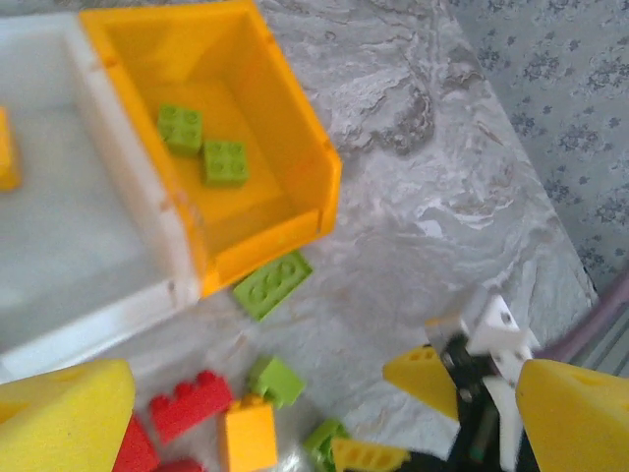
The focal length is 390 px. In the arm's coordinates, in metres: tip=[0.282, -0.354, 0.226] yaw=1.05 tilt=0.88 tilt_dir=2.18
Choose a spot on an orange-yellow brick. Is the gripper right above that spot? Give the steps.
Orange-yellow brick: pixel (5, 147)
Going straight down, the gripper lands at: (187, 372)
Error right in the image ≈ -0.123 m
Error up in the image ≈ 0.126 m
Image right, in the arm's axes = (cos(yaw), sin(yaw)) = (cos(1.05), sin(1.05)) = (0.498, 0.867)
Image up, in the arm's axes = (-sin(yaw), cos(yaw)) = (-0.867, 0.498)
Move = error right * image right + error up * image up = -0.123 * (0.498, 0.867) + 0.126 * (-0.867, 0.498) = (-0.170, -0.044) m
New position = tip + move = (0.282, -0.354) + (-0.170, -0.044) = (0.112, -0.398) m
Distance to move = sqrt((-0.170)^2 + (-0.044)^2) = 0.176 m
Lined up (within 0.02 m)? 0.176 >= 0.02, so no
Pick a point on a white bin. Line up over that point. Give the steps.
White bin: pixel (98, 320)
Going straight down, the gripper lands at: (187, 372)
Error right in the image ≈ -0.058 m
Error up in the image ≈ 0.029 m
Image right, in the arm's axes = (cos(yaw), sin(yaw)) = (cos(1.05), sin(1.05)) = (0.498, 0.867)
Image up, in the arm's axes = (-sin(yaw), cos(yaw)) = (-0.867, 0.498)
Move = error right * image right + error up * image up = -0.058 * (0.498, 0.867) + 0.029 * (-0.867, 0.498) = (-0.054, -0.036) m
New position = tip + move = (0.282, -0.354) + (-0.054, -0.036) = (0.228, -0.390) m
Distance to move = sqrt((-0.054)^2 + (-0.036)^2) = 0.065 m
Lined up to begin with (within 0.02 m)? 0.065 >= 0.02, so no
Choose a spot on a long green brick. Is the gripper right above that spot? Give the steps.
Long green brick: pixel (272, 285)
Going straight down, the gripper lands at: (187, 372)
Error right in the image ≈ 0.057 m
Error up in the image ≈ 0.065 m
Image right, in the arm's axes = (cos(yaw), sin(yaw)) = (cos(1.05), sin(1.05)) = (0.498, 0.867)
Image up, in the arm's axes = (-sin(yaw), cos(yaw)) = (-0.867, 0.498)
Move = error right * image right + error up * image up = 0.057 * (0.498, 0.867) + 0.065 * (-0.867, 0.498) = (-0.028, 0.082) m
New position = tip + move = (0.282, -0.354) + (-0.028, 0.082) = (0.254, -0.272) m
Distance to move = sqrt((-0.028)^2 + 0.082^2) = 0.087 m
Lined up (within 0.02 m)? 0.087 >= 0.02, so no
